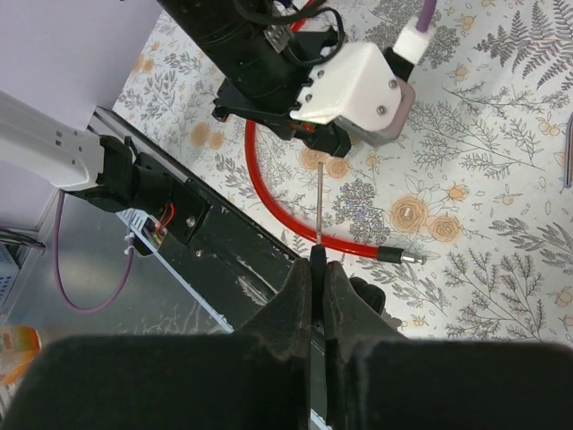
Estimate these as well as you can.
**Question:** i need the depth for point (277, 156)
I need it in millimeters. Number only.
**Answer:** 518

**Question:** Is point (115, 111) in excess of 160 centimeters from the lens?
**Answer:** no

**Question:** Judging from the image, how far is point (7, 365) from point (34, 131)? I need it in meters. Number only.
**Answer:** 0.493

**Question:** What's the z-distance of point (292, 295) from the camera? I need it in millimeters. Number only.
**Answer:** 104

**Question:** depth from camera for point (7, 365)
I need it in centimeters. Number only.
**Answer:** 69.0

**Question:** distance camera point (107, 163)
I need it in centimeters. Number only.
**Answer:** 50.0

